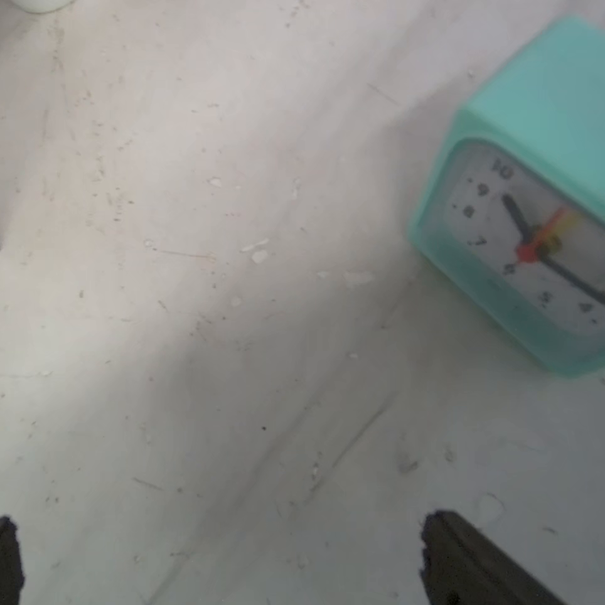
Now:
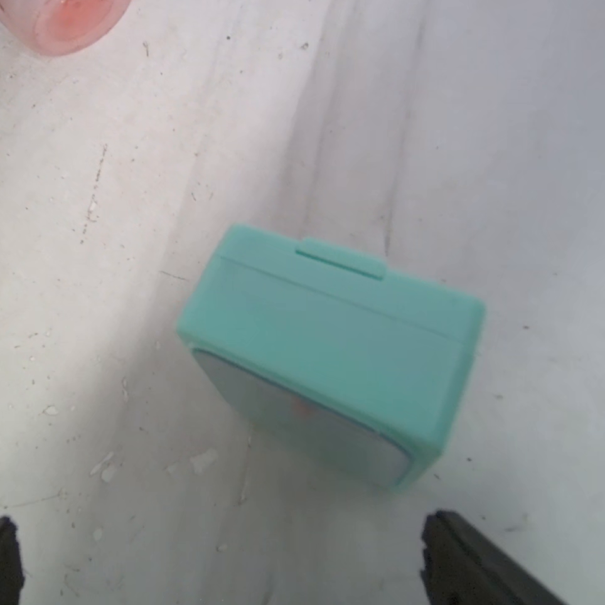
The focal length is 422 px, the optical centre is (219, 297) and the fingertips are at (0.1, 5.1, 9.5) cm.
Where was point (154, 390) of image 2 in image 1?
[326, 199]
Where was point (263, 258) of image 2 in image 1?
[601, 60]
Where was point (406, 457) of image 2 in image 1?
out of view
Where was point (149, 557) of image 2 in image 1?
[279, 337]
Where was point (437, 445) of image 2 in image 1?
out of view
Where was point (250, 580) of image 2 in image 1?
[370, 390]
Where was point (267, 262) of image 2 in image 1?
out of view
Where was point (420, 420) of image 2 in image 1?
out of view
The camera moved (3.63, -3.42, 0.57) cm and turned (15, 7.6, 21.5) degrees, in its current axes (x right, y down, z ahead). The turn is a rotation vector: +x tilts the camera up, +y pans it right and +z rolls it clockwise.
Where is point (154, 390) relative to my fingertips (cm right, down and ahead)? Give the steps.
Match in image 1: (326, 199)
Lens distortion: small, but non-square pixels can throw off triangulation
Estimated depth ~ 16.2 cm
Right of the camera ~ -2.5 cm
Down from the camera ~ 3.3 cm
Offset = (right, down, depth) - fingertips = (-2.5, 3.3, 16.2) - (0.1, 5.1, 9.5) = (-2.6, -1.8, 6.7) cm
Would the fingertips close on that exact spot? no
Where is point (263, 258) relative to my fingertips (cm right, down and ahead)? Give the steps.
Match in image 1: (601, 60)
Lens distortion: small
Without the rotation = (601, 60) rotated by (-15, -7.6, -21.5) degrees = (403, 114)
Shift in y = 114 - 258 = -144 px
Pixels from centre = 114 - 297 = -183 px
Depth = (focal length * move down - pixels from centre * move ahead) / shift = (422 * (-3.42) - (-183) * 0.57) / (-144) = (-1443.24 - (-104.31)) / (-144) = -1338.93 / (-144) = 9.3 cm
Right of the camera = (x - centre x) * depth / focal length = (263 - 219) * 9.3 / 422 = 1.0 cm
Down from the camera = (y - centre y) * depth / focal length = (258 - 297) * 9.3 / 422 = -0.9 cm
Offset = (right, down, depth) - fingertips = (1.0, -0.9, 9.3) - (0.1, 5.1, 9.5) = (0.9, -6.0, -0.2) cm
Would the fingertips close on that exact spot? no
